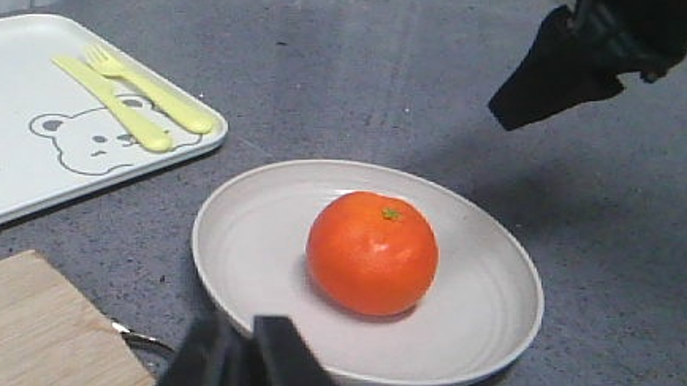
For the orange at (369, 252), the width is 7.1 centimetres.
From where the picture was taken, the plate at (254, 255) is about 46.8 centimetres away.
